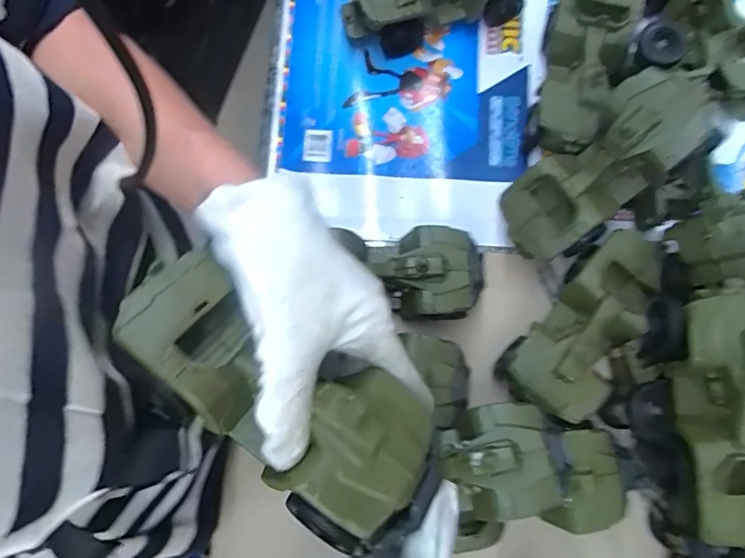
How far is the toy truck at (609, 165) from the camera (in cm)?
44.7
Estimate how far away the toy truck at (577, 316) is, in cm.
45.7
